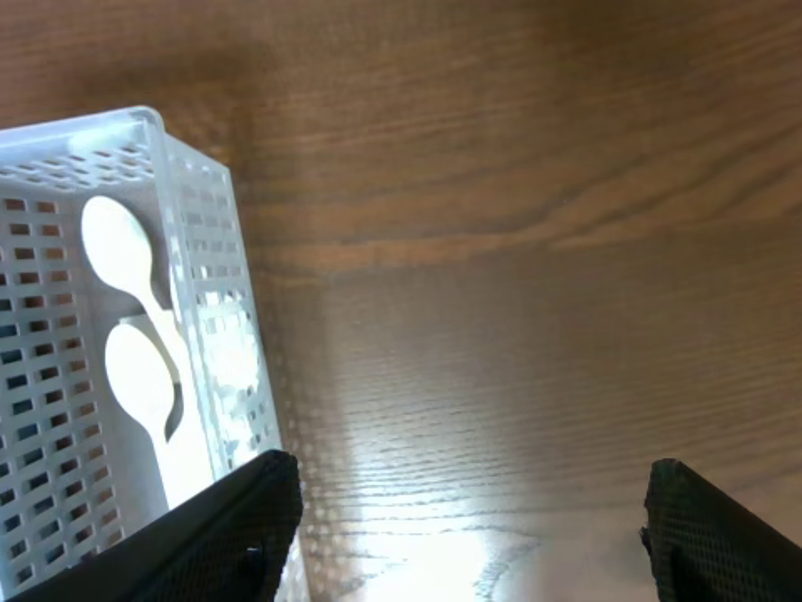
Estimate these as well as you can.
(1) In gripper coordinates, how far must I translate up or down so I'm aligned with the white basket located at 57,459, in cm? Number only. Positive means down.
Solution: 13.3
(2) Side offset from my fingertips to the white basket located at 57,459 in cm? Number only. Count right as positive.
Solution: -22.9
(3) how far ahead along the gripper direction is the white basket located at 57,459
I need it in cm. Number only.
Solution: 16.0
